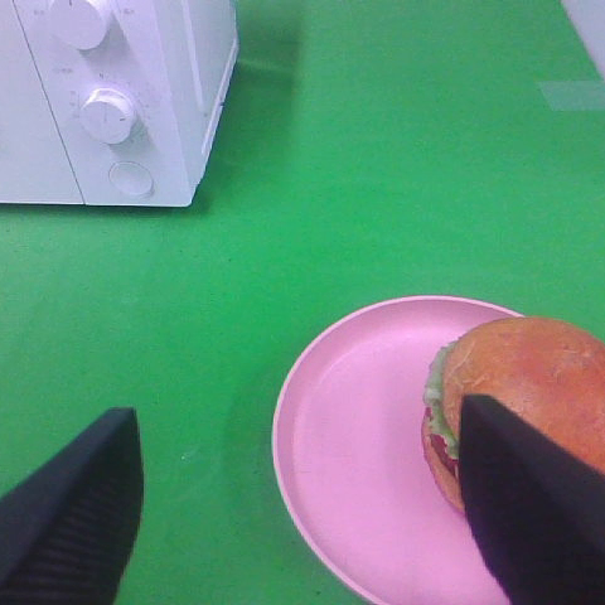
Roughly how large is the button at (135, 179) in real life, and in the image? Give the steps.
Real span: about 3.5 cm
Opposite edges: (110, 179), (153, 179)
Span in pixels = 153 - 110 = 43 px
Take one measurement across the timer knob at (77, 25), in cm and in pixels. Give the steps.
Real span: about 3.9 cm
Opposite edges: (51, 25), (110, 25)
Span in pixels = 110 - 51 = 59 px
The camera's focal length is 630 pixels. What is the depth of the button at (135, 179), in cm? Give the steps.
Depth = focal length * real span / span in pixels = 630 * 3.5 / 43 = 51.3 cm
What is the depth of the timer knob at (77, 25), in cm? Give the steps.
Depth = focal length * real span / span in pixels = 630 * 3.9 / 59 = 41.6 cm
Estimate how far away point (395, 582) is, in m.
0.34
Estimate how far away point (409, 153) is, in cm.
60.8
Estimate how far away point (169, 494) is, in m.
0.38
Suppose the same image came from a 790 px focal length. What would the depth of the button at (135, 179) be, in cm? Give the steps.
Depth = focal length * real span / span in pixels = 790 * 3.5 / 43 = 64.3 cm
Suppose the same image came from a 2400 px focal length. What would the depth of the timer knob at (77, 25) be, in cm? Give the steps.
Depth = focal length * real span / span in pixels = 2400 * 3.9 / 59 = 158.6 cm
